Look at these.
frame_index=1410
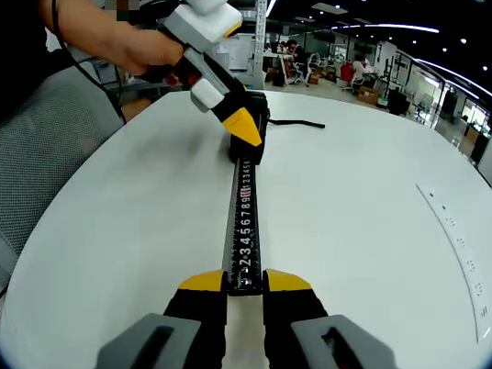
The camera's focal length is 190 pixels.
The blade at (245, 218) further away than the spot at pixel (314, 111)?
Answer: No.
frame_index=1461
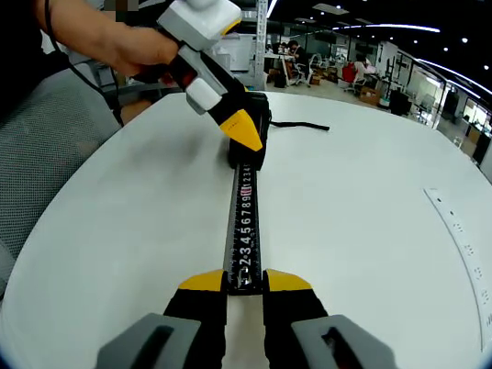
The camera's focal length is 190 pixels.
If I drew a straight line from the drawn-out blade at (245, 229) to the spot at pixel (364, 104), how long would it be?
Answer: 447.3 cm.
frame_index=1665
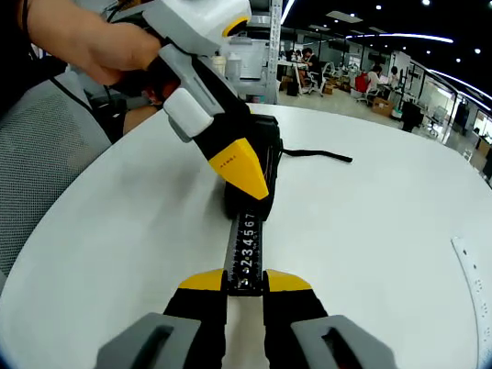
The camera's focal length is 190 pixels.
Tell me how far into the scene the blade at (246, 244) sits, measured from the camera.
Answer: 13.6 cm.
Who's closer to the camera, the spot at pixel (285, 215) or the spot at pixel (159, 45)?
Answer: The spot at pixel (159, 45).
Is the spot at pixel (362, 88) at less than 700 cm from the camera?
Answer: Yes.
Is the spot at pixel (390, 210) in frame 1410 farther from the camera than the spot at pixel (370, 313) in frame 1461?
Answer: Yes.
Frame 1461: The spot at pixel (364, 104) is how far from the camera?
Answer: 336.3 cm.
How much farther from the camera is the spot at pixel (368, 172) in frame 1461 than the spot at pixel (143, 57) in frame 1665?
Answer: 13.6 cm.
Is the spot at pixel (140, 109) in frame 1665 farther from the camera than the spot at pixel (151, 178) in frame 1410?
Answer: Yes.
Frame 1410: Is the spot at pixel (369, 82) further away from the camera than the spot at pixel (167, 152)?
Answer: Yes.
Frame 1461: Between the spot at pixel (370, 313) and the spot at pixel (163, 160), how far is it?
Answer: 28.8 cm.
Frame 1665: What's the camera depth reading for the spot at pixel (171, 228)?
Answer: 16.9 cm.
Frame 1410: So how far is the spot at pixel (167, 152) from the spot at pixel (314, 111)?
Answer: 35.7 cm.
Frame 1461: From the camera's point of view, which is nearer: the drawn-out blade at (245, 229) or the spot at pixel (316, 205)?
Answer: The drawn-out blade at (245, 229).
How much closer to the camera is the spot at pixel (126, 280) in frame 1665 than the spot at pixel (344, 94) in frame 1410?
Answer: 365.8 cm.
